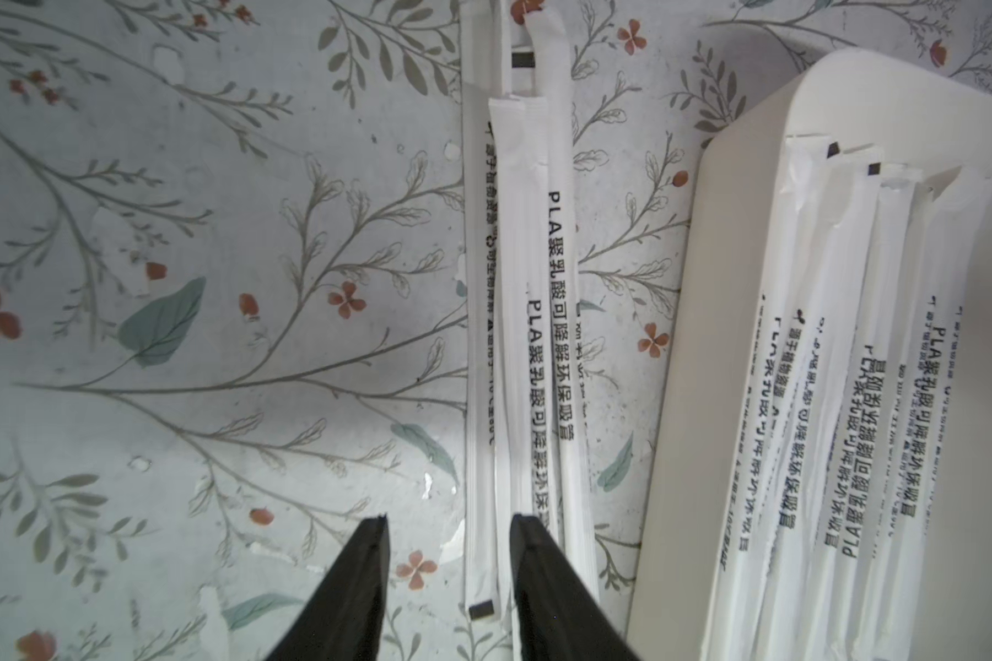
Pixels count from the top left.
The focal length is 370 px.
Question: Along the hand's own axes, what displacement gets it to the storage box at column 865, row 97? No need to be exact.
Answer: 0.15 meters to the right / 0.10 meters up / 0.09 meters forward

